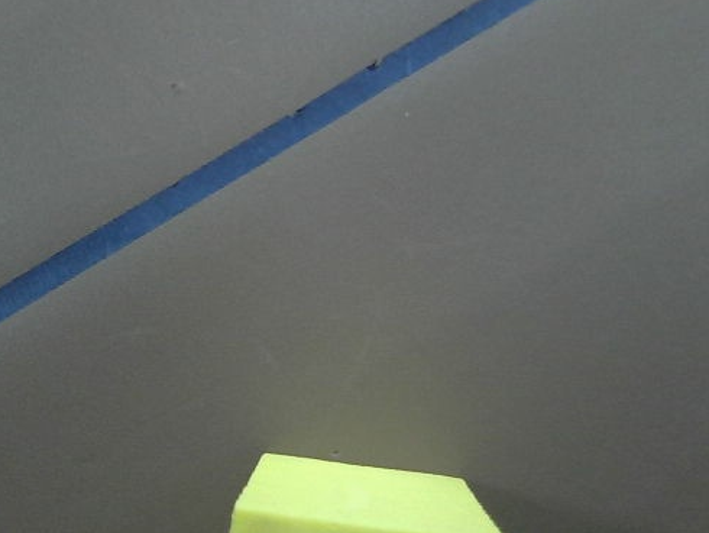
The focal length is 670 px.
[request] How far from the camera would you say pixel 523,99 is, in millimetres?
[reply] 223 millimetres
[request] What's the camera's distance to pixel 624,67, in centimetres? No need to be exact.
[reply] 22 centimetres
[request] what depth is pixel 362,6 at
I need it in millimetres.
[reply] 225 millimetres
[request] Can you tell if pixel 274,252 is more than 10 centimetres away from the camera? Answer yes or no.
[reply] Yes
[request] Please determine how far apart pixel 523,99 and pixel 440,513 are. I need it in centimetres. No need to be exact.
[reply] 13 centimetres
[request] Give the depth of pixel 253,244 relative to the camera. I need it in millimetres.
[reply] 217 millimetres
